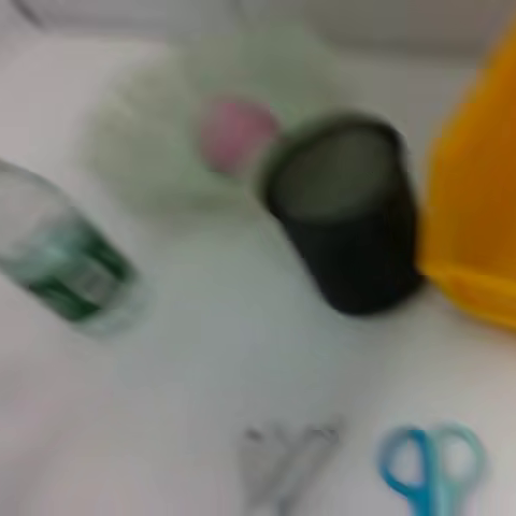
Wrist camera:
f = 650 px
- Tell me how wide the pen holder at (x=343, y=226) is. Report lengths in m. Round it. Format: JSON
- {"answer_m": 0.07}
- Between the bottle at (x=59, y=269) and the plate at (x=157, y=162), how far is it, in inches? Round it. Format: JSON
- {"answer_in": 7}
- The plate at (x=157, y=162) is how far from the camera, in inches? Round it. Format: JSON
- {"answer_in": 21}
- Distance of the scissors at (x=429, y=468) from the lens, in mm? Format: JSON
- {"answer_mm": 334}
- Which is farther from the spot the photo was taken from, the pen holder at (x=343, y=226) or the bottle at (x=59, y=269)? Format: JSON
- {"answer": "bottle"}
